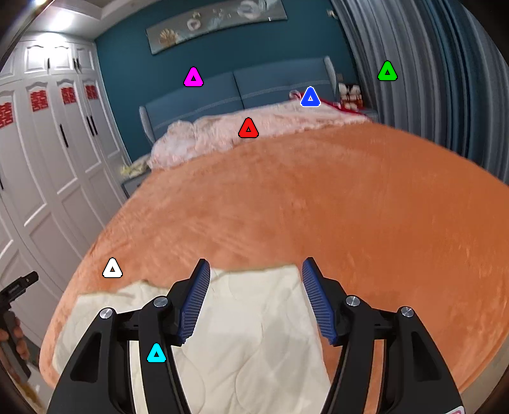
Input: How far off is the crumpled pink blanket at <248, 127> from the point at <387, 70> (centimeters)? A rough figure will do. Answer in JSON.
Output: {"answer_cm": 145}
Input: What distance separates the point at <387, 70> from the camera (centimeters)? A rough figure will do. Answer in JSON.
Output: {"answer_cm": 113}
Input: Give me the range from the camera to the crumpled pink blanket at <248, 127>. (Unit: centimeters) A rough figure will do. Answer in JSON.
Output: {"answer_cm": 132}
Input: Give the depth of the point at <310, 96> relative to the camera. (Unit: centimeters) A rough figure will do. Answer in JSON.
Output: {"answer_cm": 146}
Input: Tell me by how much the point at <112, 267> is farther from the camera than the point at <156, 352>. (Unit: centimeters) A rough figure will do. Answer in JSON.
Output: {"answer_cm": 45}
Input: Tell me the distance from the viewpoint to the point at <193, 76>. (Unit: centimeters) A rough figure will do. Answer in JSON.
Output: {"answer_cm": 150}
